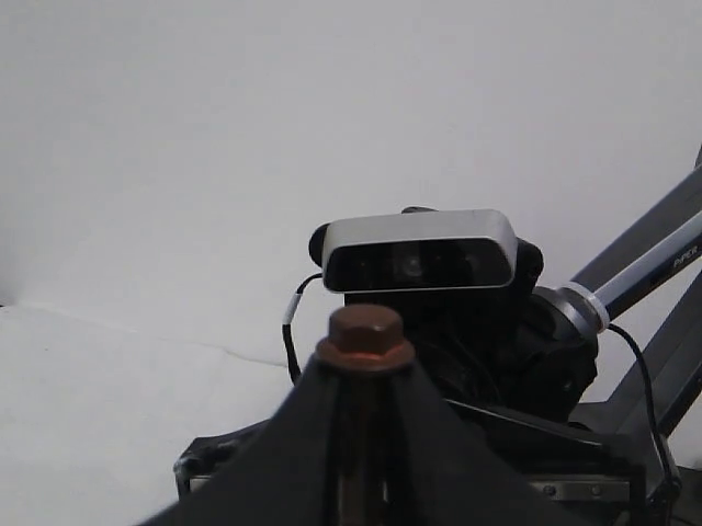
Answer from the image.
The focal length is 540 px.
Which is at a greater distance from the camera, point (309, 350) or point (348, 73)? Point (309, 350).
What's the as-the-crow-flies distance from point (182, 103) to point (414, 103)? 25.3 centimetres.
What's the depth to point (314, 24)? 55.1 centimetres.
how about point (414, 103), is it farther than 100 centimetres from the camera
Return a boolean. False
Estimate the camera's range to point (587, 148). 57.3 centimetres.
